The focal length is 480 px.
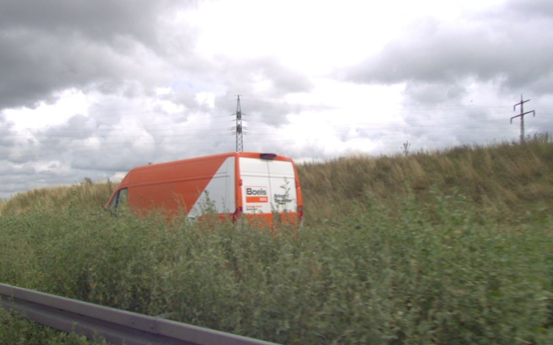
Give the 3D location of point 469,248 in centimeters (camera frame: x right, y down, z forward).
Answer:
(118, 46, 299)

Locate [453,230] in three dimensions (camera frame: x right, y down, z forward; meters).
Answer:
(1.13, 0.36, 3.13)

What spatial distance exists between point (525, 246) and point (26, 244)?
5338 mm

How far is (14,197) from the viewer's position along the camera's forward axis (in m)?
60.7

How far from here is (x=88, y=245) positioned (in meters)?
5.70

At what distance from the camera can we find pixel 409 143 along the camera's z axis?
29.8 meters

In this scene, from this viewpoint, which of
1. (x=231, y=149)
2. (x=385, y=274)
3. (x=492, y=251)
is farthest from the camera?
(x=231, y=149)

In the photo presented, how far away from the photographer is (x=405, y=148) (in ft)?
97.0

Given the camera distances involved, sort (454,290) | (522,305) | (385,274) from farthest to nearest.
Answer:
1. (385,274)
2. (454,290)
3. (522,305)

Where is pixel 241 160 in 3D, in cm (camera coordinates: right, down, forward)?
(-61, -19, 845)

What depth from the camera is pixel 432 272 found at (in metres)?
2.78

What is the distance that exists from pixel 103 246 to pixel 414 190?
364 centimetres

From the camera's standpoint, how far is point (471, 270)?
8.69 ft

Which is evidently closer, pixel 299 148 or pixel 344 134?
pixel 344 134

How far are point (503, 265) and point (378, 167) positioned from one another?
4296 millimetres

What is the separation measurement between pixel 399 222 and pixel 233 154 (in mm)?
5072

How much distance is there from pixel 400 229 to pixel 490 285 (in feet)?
4.36

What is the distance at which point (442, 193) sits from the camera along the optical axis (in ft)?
10.9

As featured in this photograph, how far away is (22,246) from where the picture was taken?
5670mm

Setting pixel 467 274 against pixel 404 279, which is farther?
pixel 467 274

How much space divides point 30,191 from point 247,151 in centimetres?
6002

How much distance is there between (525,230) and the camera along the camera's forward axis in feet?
10.2

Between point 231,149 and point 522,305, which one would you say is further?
point 231,149
